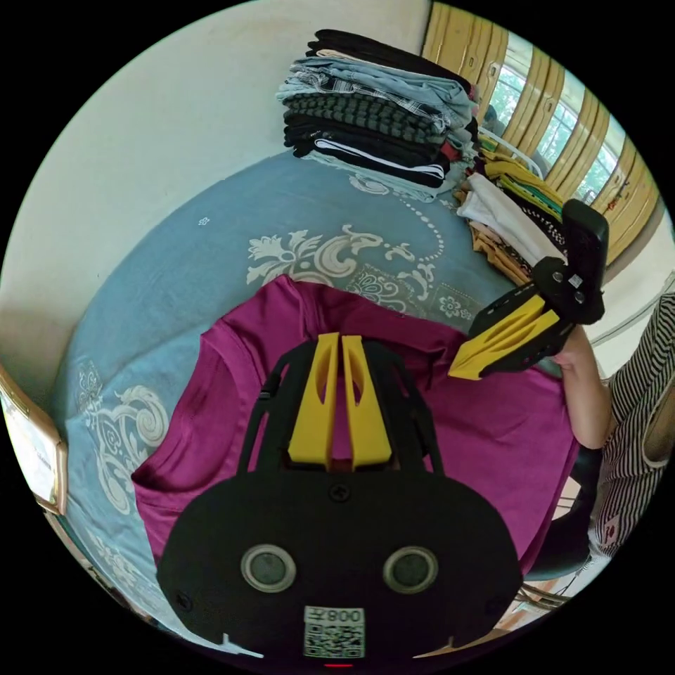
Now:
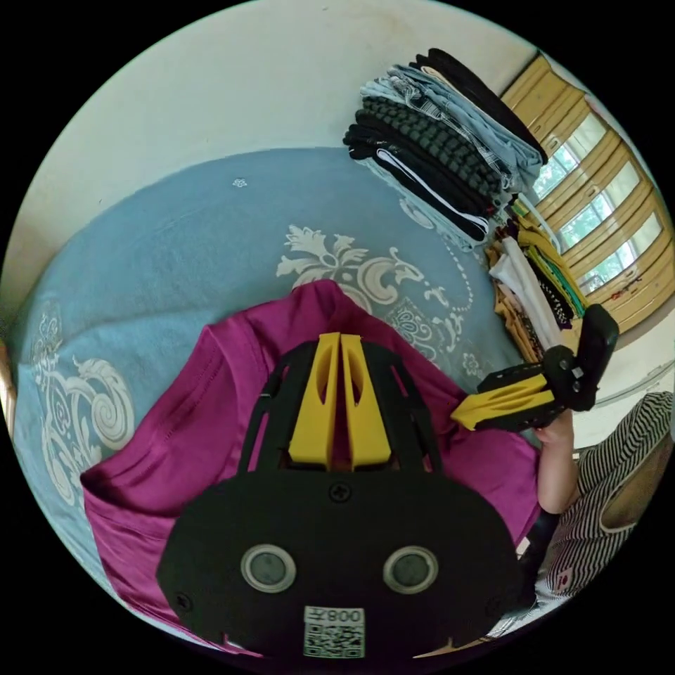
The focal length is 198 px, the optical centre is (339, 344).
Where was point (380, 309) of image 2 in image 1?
[339, 281]
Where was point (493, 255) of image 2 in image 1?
[463, 196]
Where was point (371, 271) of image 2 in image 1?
[327, 252]
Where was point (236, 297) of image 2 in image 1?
[221, 309]
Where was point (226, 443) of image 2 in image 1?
[234, 415]
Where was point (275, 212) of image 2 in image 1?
[238, 233]
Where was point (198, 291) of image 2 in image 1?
[195, 314]
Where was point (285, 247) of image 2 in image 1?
[250, 259]
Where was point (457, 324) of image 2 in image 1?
[427, 273]
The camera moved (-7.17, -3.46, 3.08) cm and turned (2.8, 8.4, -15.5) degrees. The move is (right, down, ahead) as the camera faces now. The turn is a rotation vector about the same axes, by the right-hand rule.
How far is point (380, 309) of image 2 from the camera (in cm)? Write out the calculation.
Same point in image 1: (339, 281)
Lens distortion: small
Corrected for the turn = (339, 281) rotated by (-2.8, -8.4, 15.5) degrees = (326, 290)
Shift in x = 326 - 380 = -54 px
Pixels from centre = 326 - 339 = -13 px
Depth = (focal length · move right - pixels from centre · move ahead) / shift = (198 · (-7.17) - (-13) · 3.08) / (-54) = (-1419.66 - (-40.04)) / (-54) = -1379.62 / (-54) = 25.5 cm
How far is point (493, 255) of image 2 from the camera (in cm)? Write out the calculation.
Same point in image 1: (463, 196)
Lens distortion: too large to triangulate
Estimated depth ≈ 45.1 cm
